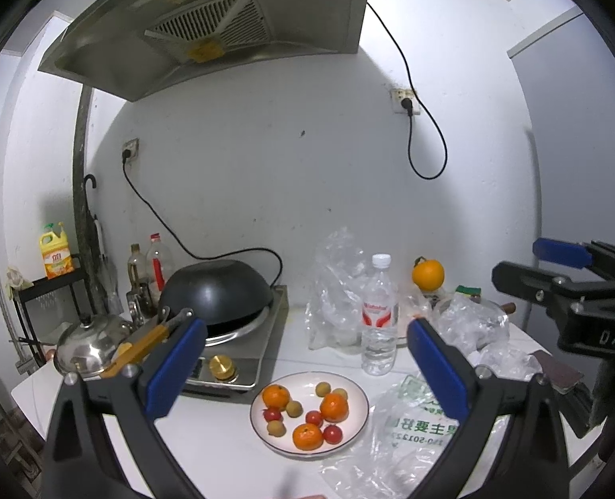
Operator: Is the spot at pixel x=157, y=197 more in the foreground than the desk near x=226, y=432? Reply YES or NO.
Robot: NO
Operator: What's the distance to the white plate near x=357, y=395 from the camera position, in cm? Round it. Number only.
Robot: 33
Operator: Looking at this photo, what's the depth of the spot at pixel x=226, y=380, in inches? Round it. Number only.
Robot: 13
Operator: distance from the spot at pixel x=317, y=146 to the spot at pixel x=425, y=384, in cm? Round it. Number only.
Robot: 66
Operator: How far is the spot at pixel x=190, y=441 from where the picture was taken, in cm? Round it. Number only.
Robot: 25
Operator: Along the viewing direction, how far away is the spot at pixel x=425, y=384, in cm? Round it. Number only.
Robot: 33
